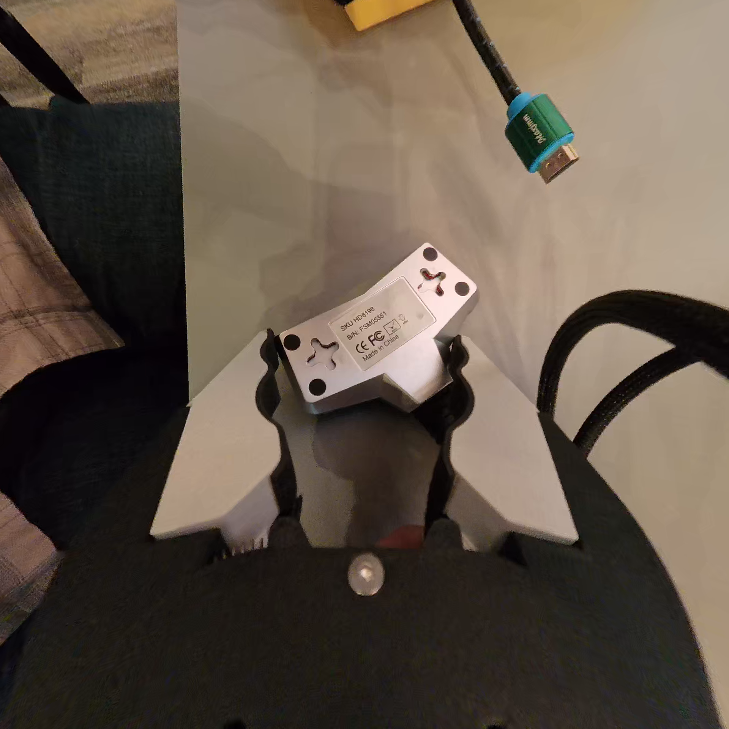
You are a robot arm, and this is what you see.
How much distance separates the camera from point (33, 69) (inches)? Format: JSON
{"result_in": 16.0}

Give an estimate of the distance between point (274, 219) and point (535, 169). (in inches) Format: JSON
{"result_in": 5.5}

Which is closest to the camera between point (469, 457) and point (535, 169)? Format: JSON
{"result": "point (469, 457)"}

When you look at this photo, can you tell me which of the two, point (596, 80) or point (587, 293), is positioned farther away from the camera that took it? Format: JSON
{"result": "point (596, 80)"}

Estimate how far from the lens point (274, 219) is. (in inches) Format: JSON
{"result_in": 7.3}

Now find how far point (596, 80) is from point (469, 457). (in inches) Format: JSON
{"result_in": 10.1}

